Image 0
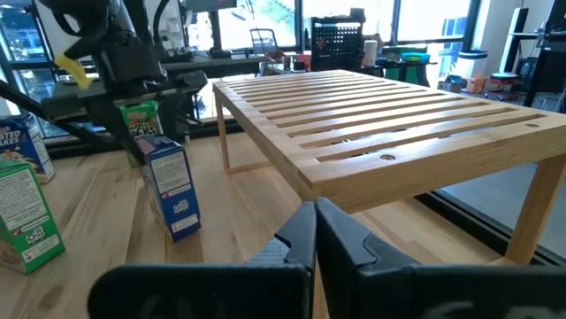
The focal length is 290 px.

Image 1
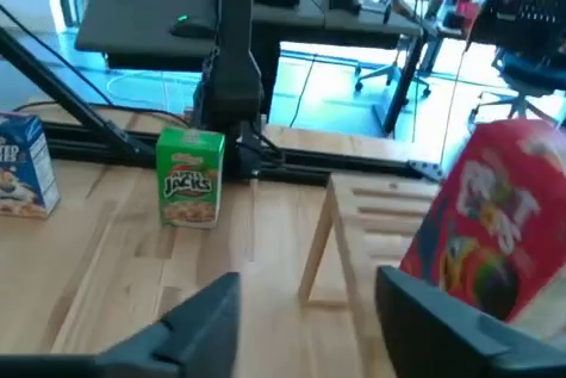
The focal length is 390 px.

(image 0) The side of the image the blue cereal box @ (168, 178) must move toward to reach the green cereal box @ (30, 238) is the left.
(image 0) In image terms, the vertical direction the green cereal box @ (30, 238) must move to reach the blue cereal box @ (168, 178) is up.
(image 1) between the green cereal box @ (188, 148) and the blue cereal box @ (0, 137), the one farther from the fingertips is the blue cereal box.
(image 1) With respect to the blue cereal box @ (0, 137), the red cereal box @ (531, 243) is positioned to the right in the frame.
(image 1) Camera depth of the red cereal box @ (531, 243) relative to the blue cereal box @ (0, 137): closer.
